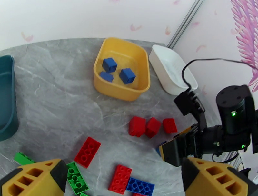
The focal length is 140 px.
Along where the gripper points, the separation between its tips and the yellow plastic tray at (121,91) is 10.4 inches.
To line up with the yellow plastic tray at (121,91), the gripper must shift left.
